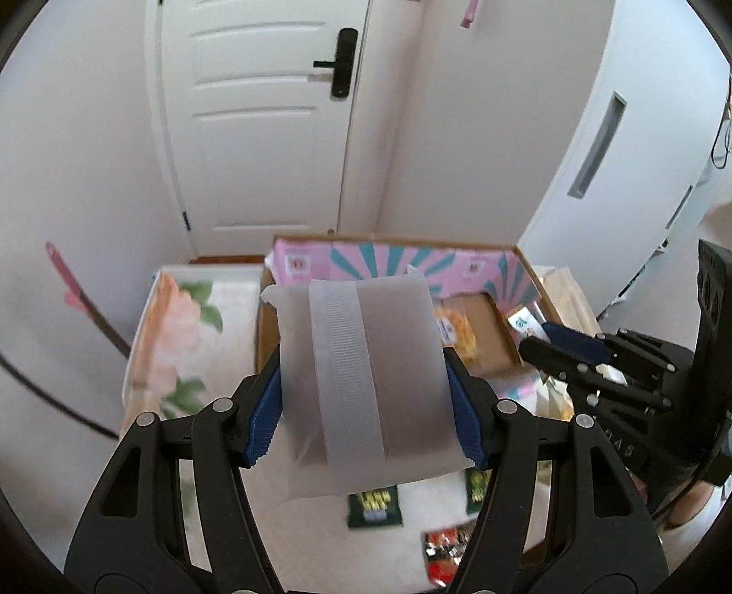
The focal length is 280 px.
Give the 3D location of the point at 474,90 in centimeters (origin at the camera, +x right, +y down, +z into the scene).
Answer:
(23.9, -41.7, 48.6)

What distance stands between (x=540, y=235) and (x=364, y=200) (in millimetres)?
948

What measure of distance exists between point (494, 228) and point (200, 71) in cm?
107.8

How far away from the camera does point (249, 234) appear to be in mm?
1294

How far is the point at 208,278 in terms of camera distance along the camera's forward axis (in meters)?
0.338

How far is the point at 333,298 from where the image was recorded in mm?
111

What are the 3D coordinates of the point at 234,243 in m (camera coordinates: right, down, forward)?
(-0.674, -0.182, 1.320)

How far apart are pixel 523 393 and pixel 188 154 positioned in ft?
4.242

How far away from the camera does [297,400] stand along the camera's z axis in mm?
93

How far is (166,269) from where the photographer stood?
311 millimetres

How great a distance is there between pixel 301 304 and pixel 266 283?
0.152m

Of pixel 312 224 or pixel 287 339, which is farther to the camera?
pixel 312 224

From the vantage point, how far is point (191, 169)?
3.155ft

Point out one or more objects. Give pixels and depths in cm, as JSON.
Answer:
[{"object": "frosted white packet", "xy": [362, 379], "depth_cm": 9.4}, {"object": "floral-covered table", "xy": [183, 333], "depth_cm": 29.8}]

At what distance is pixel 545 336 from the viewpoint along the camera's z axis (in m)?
0.165

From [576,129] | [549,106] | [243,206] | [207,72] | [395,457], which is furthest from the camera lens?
[243,206]

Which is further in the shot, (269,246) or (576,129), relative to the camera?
(269,246)

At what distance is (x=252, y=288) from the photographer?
1.161ft
